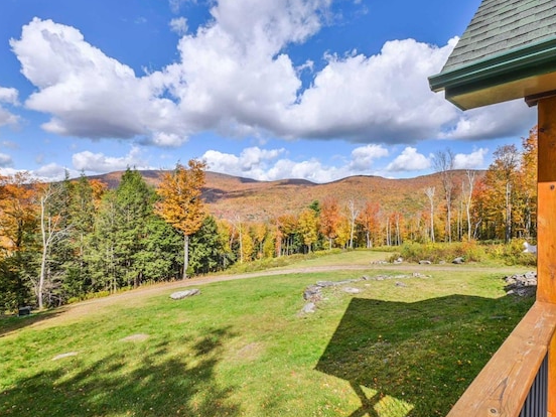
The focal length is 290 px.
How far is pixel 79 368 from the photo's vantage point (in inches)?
268

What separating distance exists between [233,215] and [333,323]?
2964 cm

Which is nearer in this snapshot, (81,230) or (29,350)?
(29,350)

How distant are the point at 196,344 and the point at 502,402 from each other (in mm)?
7638

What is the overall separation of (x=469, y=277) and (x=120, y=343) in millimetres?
12325

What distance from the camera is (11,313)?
47.7 feet

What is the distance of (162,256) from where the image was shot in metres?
22.3

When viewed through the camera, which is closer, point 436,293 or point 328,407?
point 328,407

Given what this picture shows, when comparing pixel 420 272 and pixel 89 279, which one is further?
pixel 89 279

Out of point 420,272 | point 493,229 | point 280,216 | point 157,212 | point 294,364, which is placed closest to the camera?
point 294,364

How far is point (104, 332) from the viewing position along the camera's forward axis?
9100 millimetres

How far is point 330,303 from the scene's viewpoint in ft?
31.2

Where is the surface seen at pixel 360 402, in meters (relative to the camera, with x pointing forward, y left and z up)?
(4.18, -1.22, -2.85)

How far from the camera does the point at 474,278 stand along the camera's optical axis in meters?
10.8

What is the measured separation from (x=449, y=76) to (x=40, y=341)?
38.0 feet

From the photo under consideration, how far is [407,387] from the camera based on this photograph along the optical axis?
13.7ft

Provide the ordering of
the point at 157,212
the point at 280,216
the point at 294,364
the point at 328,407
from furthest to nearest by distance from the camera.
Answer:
the point at 280,216 > the point at 157,212 > the point at 294,364 > the point at 328,407

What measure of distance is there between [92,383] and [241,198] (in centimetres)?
5473

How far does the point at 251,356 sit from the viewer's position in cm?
641

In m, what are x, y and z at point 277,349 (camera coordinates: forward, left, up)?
(6.53, -0.01, -3.18)

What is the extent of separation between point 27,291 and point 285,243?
27.3 m

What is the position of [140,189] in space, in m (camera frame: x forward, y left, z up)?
(27.61, 12.75, 1.74)

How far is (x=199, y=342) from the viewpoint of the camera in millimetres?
7527
